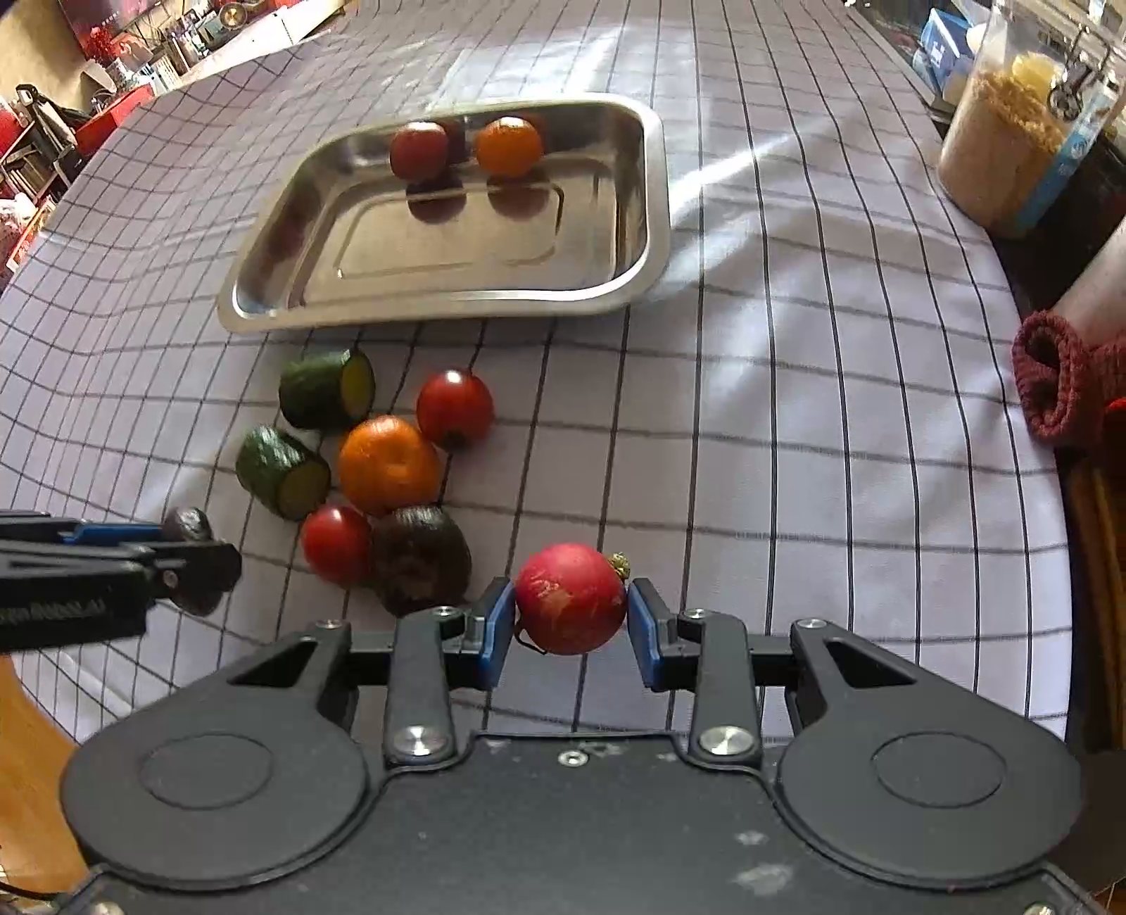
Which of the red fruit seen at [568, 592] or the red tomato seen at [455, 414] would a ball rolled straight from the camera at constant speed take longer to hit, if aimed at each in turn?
the red tomato

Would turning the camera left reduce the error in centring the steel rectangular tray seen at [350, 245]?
yes

